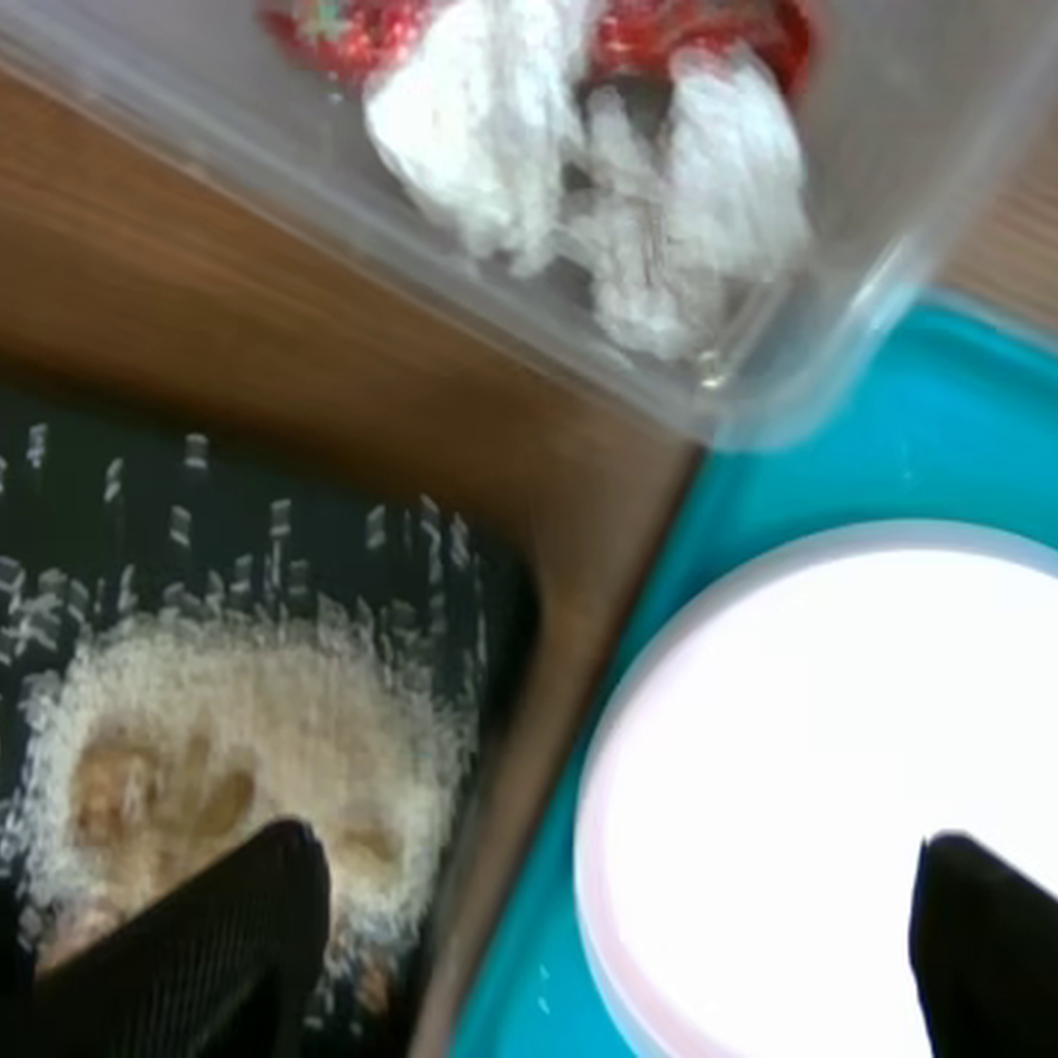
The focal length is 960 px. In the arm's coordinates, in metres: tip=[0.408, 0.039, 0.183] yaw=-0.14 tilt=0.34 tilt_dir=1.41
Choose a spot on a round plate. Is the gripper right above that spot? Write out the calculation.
Round plate: at (909, 686)
Spot straight below the gripper: (614, 570)
Offset right in the picture ≈ 0.086 m
Offset up in the picture ≈ -0.031 m
Picture right, in the arm's axes = (cos(yaw), sin(yaw)) = (cos(-0.14), sin(-0.14)) = (0.990, -0.140)
Picture up, in the arm's axes = (-sin(yaw), cos(yaw)) = (0.140, 0.990)
Move = offset right × picture right + offset up × picture up = 0.086 × (0.990, -0.140) + (-0.031) × (0.140, 0.990) = (0.081, -0.043) m
Target = tip + move = (0.408, 0.039) + (0.081, -0.043) = (0.489, -0.004) m
Length of the move = √(0.081² + (-0.043)²) = 0.092 m
Lined up (within 0.02 m)? 0.092 ≥ 0.02, so no
